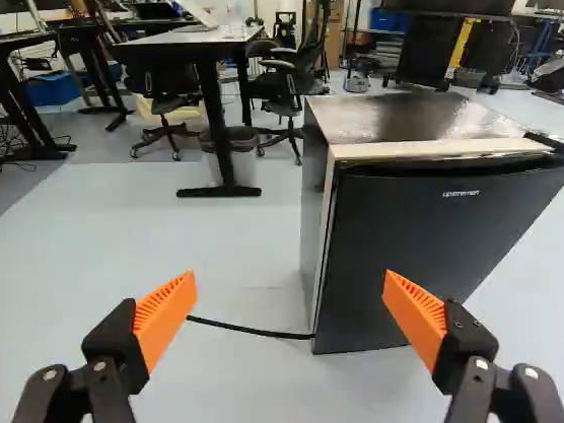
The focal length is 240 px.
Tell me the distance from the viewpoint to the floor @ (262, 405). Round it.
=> 0.78 m
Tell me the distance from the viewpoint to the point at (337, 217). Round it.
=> 0.46 m
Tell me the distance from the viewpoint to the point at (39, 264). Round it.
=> 1.27 m
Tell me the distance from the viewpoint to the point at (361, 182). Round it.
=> 0.41 m
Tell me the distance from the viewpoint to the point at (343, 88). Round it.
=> 3.62 m
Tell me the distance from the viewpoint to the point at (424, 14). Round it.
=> 3.02 m
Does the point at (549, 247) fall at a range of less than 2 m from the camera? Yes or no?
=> yes
